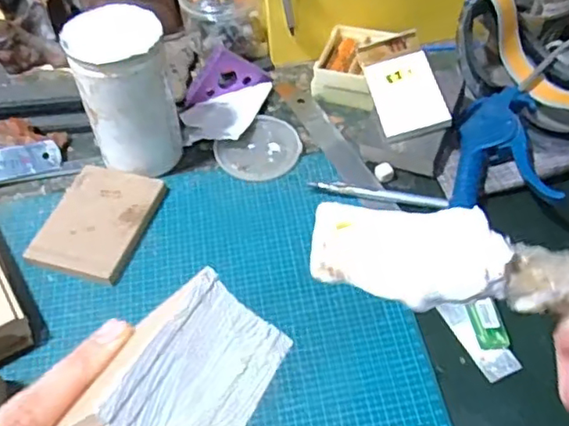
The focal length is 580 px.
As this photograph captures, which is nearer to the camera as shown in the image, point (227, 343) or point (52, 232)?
point (227, 343)

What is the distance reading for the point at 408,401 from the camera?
15.22 inches

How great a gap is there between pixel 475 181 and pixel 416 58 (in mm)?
128

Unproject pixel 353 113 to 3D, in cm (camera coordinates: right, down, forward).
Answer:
(6.8, -9.7, 56.7)

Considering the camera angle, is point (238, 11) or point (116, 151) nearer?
point (116, 151)

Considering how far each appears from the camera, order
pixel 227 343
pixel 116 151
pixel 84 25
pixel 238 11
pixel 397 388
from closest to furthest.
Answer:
pixel 227 343 < pixel 397 388 < pixel 84 25 < pixel 116 151 < pixel 238 11

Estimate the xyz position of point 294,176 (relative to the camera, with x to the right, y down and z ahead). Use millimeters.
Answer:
(9, -33, 521)

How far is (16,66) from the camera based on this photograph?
0.552 metres

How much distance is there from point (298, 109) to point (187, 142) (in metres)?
0.115

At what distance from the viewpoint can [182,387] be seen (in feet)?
0.538

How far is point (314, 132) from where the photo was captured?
0.553 meters

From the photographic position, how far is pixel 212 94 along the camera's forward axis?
1.950ft

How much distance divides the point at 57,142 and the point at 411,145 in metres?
0.327

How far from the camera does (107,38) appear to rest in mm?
445

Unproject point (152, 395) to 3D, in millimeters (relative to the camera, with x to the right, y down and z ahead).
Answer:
(-36, 50, 158)

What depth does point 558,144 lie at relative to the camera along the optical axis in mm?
508

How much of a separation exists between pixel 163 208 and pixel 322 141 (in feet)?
0.530

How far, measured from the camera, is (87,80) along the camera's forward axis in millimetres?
444

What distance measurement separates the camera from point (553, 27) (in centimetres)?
57.2

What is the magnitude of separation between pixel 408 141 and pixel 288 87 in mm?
158

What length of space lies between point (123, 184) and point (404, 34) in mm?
293

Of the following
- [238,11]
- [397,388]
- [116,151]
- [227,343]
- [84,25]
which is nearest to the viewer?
[227,343]

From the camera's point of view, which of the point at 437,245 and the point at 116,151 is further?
the point at 116,151
